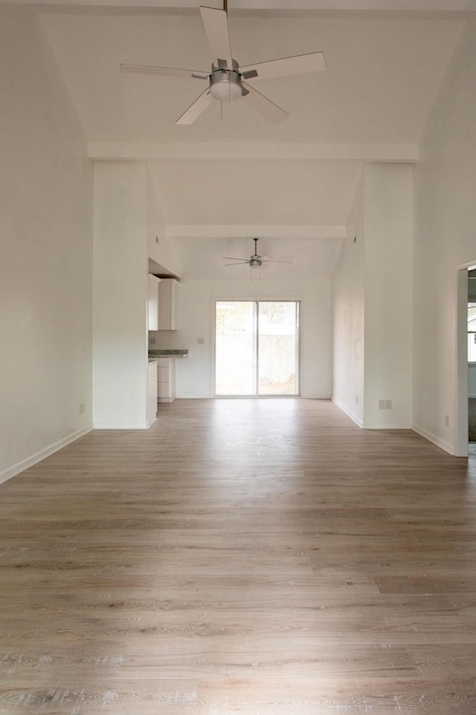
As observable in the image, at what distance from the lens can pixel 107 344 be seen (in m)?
6.13

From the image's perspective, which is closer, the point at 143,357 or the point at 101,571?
the point at 101,571

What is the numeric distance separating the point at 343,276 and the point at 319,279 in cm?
149

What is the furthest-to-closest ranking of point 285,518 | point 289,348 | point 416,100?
point 289,348, point 416,100, point 285,518

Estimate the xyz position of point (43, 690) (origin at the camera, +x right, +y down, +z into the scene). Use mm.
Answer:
(-645, 1103, 1752)

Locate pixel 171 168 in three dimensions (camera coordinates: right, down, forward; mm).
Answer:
(-861, -2484, 6363)

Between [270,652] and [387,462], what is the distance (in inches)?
119

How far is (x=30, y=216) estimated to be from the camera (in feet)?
14.4

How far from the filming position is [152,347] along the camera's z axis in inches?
365

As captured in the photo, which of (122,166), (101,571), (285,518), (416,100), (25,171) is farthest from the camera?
(122,166)

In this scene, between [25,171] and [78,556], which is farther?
[25,171]

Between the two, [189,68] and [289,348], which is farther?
[289,348]

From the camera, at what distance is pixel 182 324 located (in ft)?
31.5

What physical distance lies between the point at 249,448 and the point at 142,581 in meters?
2.89

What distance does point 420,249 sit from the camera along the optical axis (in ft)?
18.9

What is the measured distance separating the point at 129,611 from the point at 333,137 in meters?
5.06

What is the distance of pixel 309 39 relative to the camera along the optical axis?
4386mm

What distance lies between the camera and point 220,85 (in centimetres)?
286

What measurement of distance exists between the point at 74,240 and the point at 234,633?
14.9ft

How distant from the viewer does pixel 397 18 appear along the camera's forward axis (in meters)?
3.94

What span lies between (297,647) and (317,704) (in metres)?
0.29

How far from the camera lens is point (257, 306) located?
9628 millimetres

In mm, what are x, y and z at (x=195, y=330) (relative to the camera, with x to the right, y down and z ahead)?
(-806, -539, 9576)
